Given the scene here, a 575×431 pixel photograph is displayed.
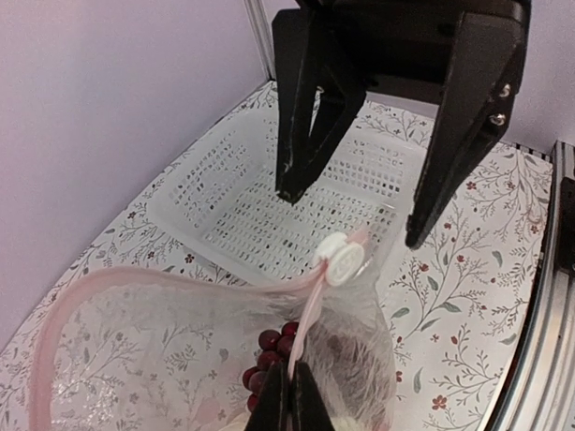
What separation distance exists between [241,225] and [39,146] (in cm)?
38.5

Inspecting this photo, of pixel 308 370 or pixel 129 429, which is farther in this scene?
pixel 129 429

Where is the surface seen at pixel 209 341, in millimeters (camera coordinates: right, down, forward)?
(-106, 171, 402)

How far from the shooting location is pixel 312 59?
116 millimetres

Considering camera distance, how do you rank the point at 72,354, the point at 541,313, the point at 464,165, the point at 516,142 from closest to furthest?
the point at 464,165 → the point at 541,313 → the point at 72,354 → the point at 516,142

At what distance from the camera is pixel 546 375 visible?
0.881 ft

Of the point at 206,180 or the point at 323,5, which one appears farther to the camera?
the point at 206,180

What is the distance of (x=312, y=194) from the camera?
521 millimetres

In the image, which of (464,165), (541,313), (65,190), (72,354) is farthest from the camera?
(65,190)

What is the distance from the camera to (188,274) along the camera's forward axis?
476 mm

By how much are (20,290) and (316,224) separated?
0.583 m

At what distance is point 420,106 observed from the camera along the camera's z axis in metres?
0.620

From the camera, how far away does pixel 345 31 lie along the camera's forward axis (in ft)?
0.387

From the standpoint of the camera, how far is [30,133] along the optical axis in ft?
1.323

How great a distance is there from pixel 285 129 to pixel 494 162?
0.525m

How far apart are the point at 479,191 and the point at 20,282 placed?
849 millimetres

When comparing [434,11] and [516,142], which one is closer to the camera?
[434,11]

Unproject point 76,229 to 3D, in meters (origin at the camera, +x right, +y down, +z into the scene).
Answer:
(-0.420, 0.028, 0.540)

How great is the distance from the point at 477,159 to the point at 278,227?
1.290ft

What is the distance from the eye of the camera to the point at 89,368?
40.1cm

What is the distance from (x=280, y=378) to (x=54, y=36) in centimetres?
58.5

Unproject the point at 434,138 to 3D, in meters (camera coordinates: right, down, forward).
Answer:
(0.045, -0.024, 0.089)

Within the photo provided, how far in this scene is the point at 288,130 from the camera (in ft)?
0.394
